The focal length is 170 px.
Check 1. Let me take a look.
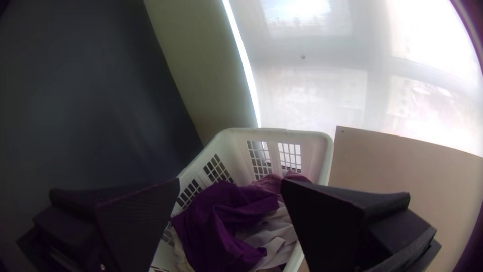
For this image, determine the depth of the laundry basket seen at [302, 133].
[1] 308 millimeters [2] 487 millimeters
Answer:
2
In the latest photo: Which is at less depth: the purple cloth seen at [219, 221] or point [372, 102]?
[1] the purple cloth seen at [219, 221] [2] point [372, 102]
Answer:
1
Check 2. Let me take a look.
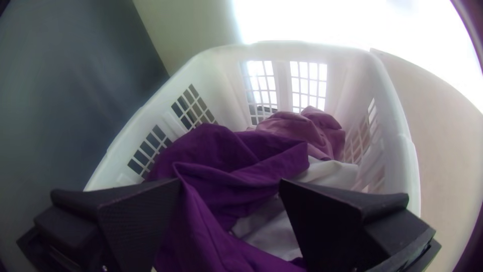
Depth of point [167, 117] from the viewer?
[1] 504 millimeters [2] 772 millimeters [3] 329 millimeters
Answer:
3
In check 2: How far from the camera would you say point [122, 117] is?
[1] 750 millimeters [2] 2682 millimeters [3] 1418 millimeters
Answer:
1
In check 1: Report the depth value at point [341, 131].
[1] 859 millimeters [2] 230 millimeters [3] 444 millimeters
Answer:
3
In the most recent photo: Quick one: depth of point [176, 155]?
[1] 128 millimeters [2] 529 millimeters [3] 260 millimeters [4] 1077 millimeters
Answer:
3
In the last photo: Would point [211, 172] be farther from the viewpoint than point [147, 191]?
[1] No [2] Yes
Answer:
2
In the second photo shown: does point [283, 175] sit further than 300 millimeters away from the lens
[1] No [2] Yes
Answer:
1
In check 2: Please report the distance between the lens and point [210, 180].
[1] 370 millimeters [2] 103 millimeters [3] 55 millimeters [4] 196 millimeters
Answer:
4
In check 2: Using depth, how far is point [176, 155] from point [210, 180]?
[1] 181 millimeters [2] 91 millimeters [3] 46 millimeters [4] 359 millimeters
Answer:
2
